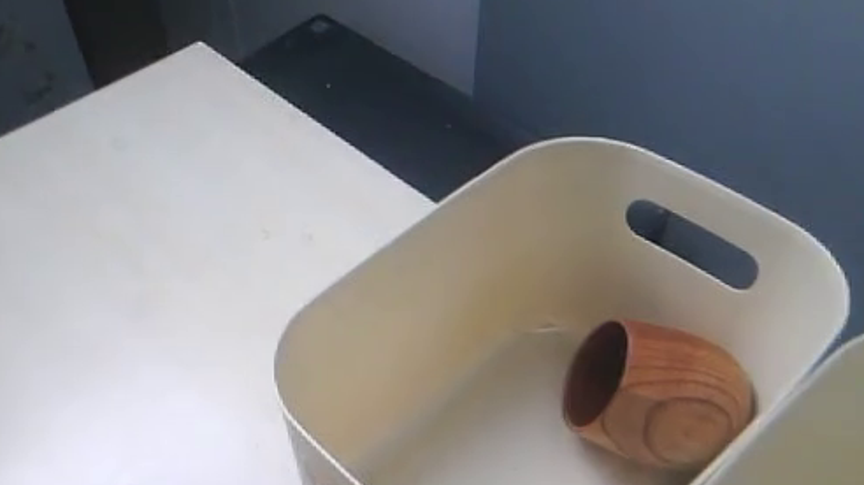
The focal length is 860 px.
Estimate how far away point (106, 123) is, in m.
0.76
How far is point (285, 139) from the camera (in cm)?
72.0
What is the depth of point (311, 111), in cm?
105.5
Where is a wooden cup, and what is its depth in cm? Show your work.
Location: (661, 396)
Edge pixels: (633, 460), (684, 333)
Span in pixels = sqrt((684 - 633)^2 + (460 - 333)^2) = 137 px
Physical span ≈ 7.1 cm
Depth = focal length * physical span / span in pixels = 860 * 7.1 / 137 = 44.6 cm
